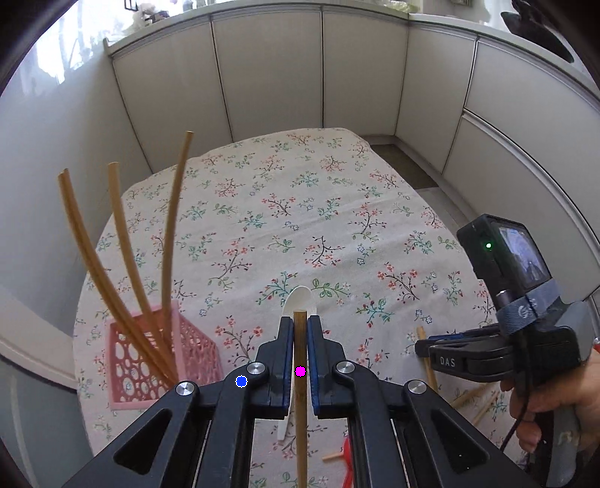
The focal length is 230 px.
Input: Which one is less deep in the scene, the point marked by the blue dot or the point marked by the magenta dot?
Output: the point marked by the blue dot
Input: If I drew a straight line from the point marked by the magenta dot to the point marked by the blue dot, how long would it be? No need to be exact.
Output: about 53 mm
